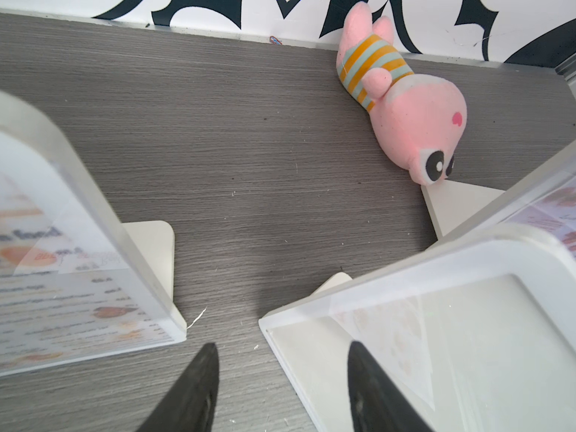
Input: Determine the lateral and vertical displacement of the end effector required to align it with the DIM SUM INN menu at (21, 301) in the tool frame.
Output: Left 10.8 centimetres; up 1.0 centimetres
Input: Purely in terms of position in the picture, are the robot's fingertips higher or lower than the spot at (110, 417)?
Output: Higher
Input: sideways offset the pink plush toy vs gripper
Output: Right 14.3 centimetres
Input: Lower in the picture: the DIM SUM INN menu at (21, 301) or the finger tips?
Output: The finger tips
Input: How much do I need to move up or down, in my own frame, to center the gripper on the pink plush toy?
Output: Up 6.5 centimetres
